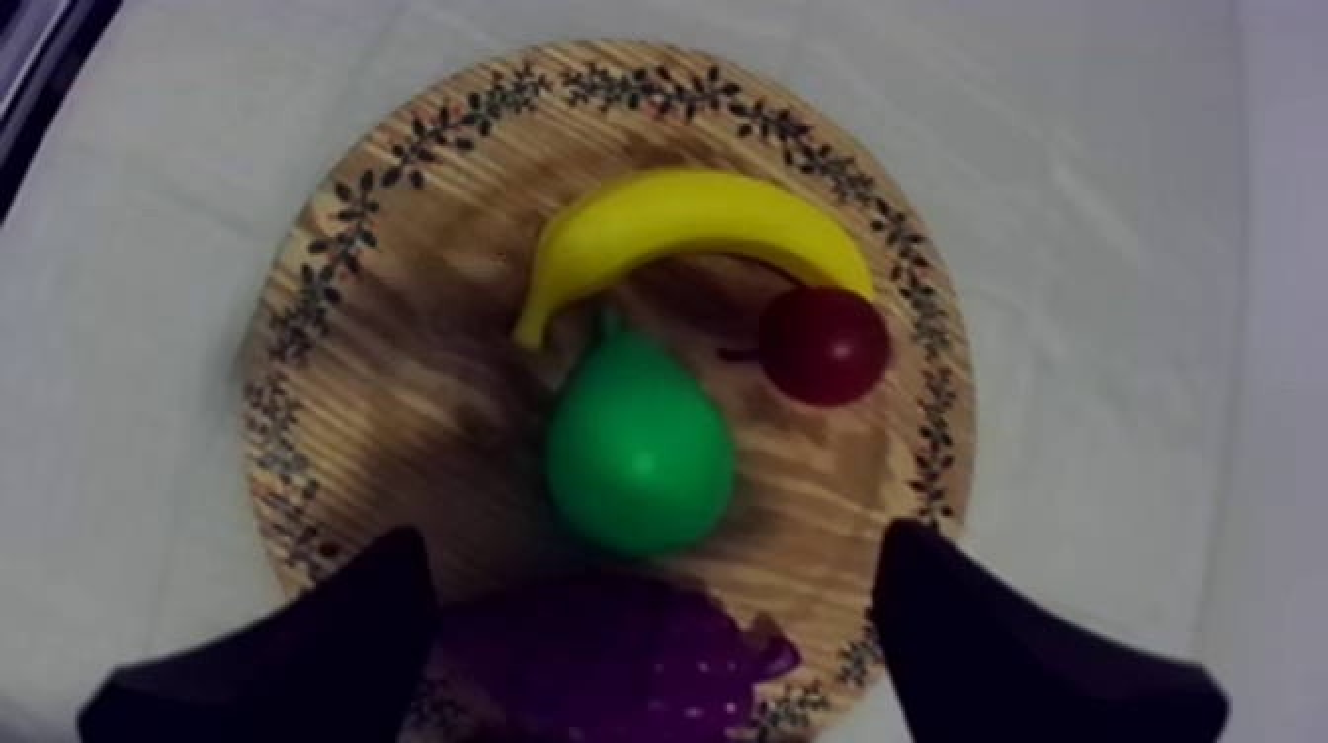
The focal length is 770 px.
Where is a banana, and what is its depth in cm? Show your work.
Location: (682, 224)
Edges: (532, 268), (838, 224)
Apparent span = sqrt((838 - 532)**2 + (268 - 224)**2) = 309 px
Actual span ~ 11.9 cm
Distance = focal length * actual span / apparent span = 770 * 11.9 / 309 = 29.7 cm
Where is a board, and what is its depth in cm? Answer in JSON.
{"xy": [394, 336], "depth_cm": 26.2}
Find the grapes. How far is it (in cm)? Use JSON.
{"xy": [593, 660], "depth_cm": 23.3}
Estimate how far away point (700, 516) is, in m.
0.25
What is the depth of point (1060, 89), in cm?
38.4
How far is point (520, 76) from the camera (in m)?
0.28
